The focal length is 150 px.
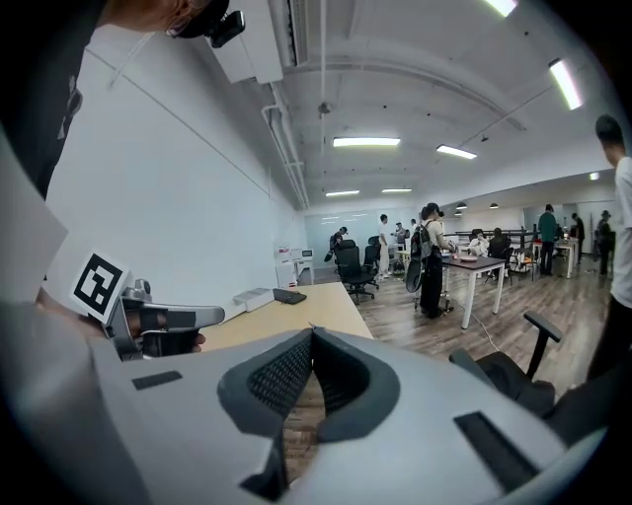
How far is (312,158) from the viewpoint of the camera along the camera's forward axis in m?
3.80

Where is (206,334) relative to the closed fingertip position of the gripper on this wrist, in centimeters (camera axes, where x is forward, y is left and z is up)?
(53.0, 57.1, -36.8)

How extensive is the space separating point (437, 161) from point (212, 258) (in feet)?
21.11

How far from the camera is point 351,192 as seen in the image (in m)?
5.00

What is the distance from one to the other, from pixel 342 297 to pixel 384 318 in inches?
51.33

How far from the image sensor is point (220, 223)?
1.15 metres

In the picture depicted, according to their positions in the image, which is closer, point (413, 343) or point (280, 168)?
point (413, 343)

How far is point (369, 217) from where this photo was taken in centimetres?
517.0

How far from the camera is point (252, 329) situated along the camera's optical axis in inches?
27.49

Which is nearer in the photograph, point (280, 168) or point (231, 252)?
point (231, 252)

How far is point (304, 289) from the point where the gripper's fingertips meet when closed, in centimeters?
125.7

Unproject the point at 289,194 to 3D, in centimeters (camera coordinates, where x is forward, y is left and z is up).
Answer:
(452.4, 81.5, 196.0)

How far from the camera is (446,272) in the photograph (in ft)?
7.12

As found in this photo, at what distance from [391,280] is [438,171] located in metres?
4.51

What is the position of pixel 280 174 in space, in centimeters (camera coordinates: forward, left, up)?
(355.6, 89.9, 214.6)

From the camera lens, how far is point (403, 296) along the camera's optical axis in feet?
8.12

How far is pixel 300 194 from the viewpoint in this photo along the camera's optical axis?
13.715 feet

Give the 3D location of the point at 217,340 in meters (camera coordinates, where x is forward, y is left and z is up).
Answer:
(0.590, 0.474, -0.413)

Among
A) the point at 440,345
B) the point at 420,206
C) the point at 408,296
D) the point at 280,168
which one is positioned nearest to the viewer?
the point at 440,345

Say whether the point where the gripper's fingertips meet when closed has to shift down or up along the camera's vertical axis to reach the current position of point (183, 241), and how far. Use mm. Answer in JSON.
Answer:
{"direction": "up", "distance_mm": 145}

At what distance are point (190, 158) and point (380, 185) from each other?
225.90 inches

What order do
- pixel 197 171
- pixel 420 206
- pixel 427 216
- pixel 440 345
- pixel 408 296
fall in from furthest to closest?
pixel 420 206 > pixel 408 296 > pixel 427 216 > pixel 440 345 > pixel 197 171

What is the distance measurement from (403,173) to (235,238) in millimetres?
6093

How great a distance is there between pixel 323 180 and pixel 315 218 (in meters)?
1.46

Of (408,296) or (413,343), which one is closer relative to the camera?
(413,343)

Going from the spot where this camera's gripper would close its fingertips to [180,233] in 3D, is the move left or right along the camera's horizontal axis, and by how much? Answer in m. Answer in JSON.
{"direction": "left", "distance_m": 0.812}

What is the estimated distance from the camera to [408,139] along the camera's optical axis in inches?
112.29
